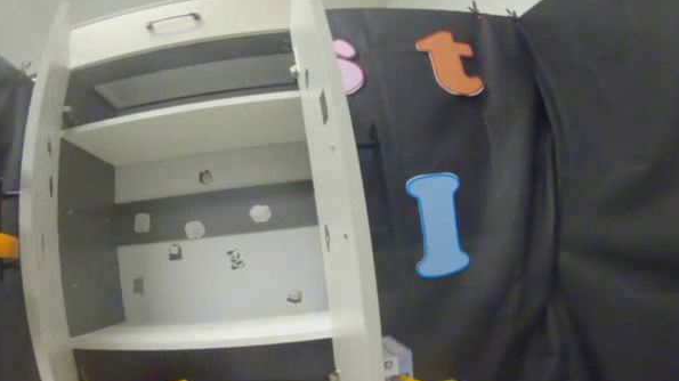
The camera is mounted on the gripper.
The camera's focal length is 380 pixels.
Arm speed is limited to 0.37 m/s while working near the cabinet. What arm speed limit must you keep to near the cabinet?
0.37 m/s
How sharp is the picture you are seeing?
Somewhat soft and blurry
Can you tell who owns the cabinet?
No, the photo can't show that.
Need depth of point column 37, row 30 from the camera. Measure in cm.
131.8
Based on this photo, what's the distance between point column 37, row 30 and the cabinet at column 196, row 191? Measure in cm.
172.5
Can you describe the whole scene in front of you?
A white cabinet stands with its doors open, showing shelves and a back panel with several small pale and dark patches on it. Dark fabric hangs around it, with colourful letter shapes on the fabric to the right. Part of a pale box-like object shows near the bottom, beside the cabinet.
